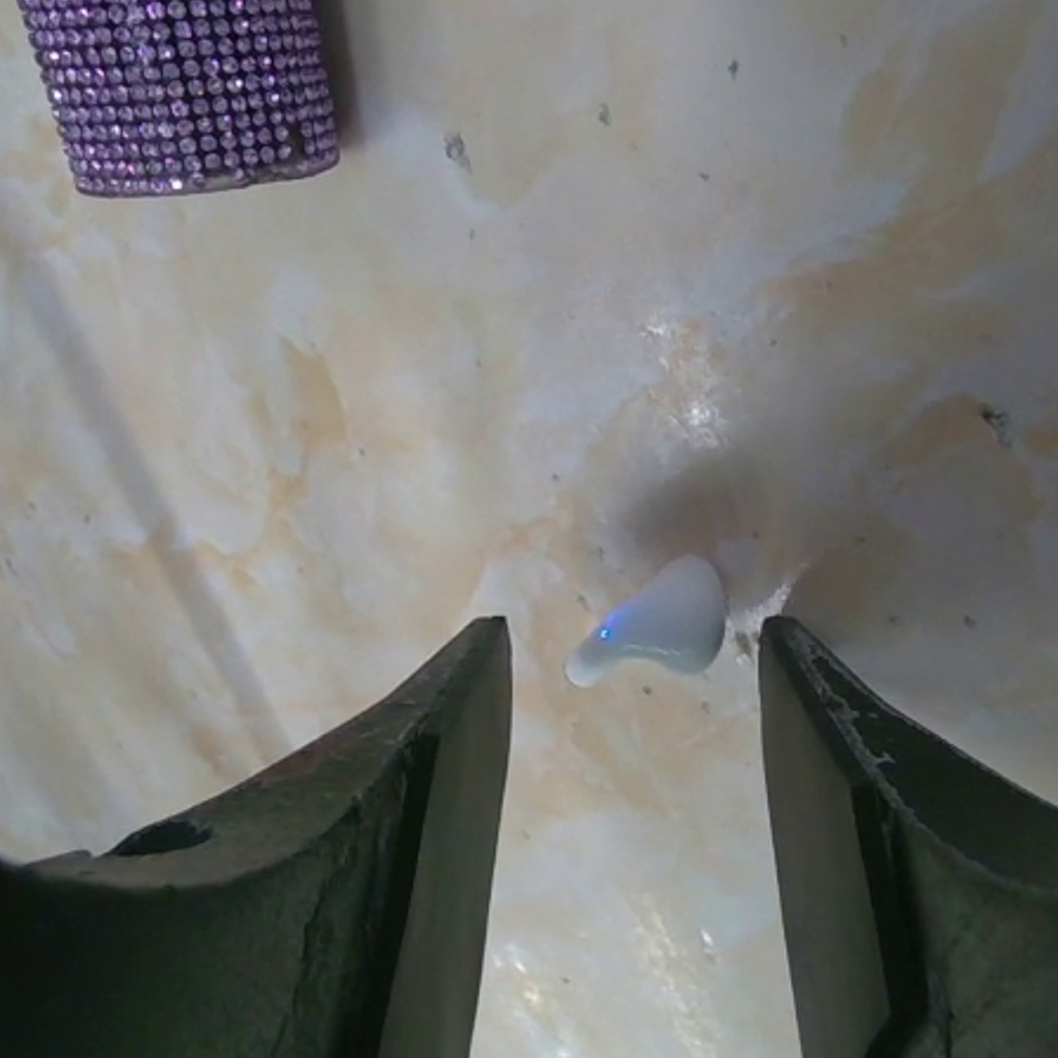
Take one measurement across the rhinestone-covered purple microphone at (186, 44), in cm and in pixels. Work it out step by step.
Physical size: about 3.5 cm
Edges: (42, 68), (315, 24)
Size in pixels = sqrt((315 - 42)^2 + (68 - 24)^2) = 277 px
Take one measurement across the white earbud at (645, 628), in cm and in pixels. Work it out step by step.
Physical size: about 1.3 cm
Edges: (624, 604), (683, 672)
Size in pixels = sqrt((683 - 624)^2 + (672 - 604)^2) = 90 px
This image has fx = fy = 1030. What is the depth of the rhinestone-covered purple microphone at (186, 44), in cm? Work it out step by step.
Distance from the camera = focal length * physical size / size in pixels = 1030 * 3.5 / 277 = 13.0 cm
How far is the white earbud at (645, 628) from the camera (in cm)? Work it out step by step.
Distance from the camera = focal length * physical size / size in pixels = 1030 * 1.3 / 90 = 14.9 cm
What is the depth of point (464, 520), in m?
0.175
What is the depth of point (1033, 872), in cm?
6.5
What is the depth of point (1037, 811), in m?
0.082
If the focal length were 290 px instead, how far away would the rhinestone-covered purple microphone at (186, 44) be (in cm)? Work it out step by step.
Distance from the camera = focal length * physical size / size in pixels = 290 * 3.5 / 277 = 3.7 cm
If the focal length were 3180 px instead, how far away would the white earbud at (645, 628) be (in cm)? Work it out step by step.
Distance from the camera = focal length * physical size / size in pixels = 3180 * 1.3 / 90 = 45.9 cm
